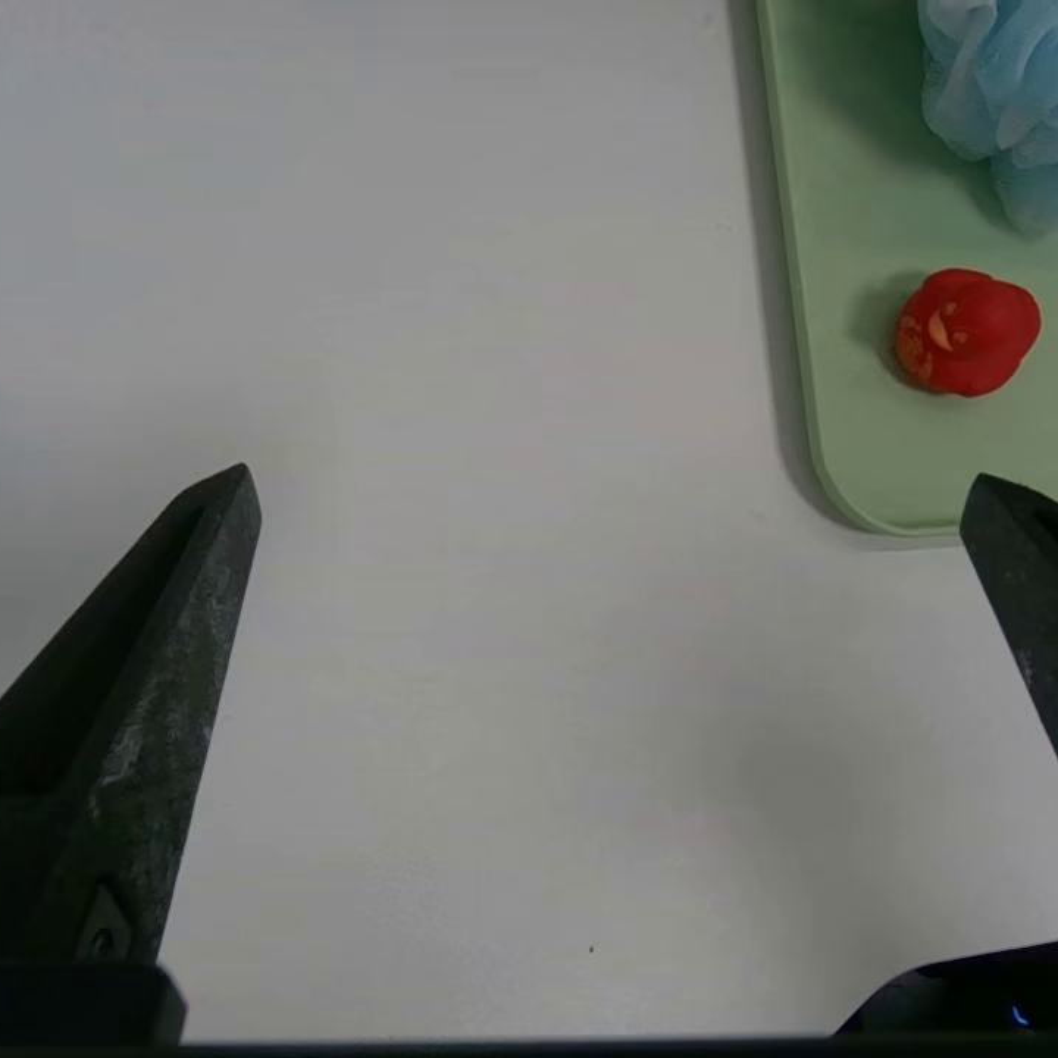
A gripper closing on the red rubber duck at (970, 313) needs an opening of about 44 millimeters.
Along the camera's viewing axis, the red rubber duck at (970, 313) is 325 millimeters out.
